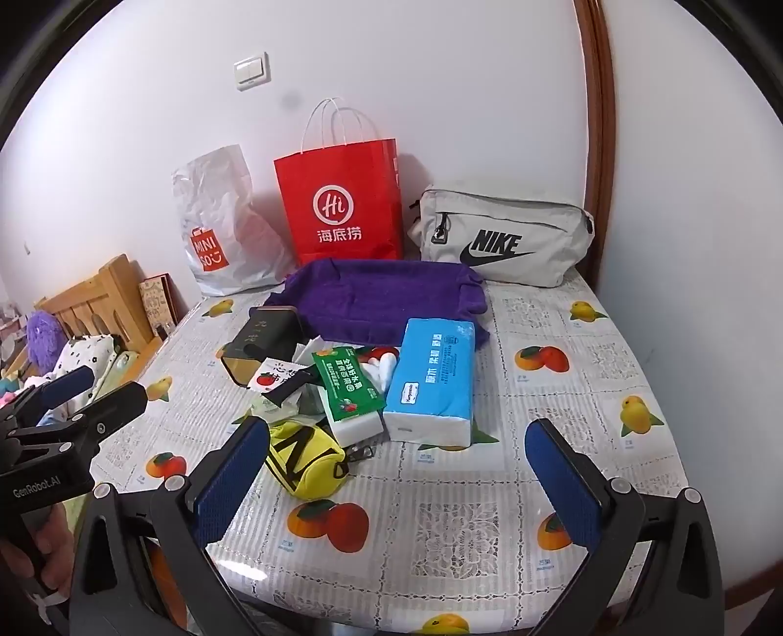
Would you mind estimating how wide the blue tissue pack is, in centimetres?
About 8.5 cm.

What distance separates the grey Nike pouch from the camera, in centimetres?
About 51.2 cm.

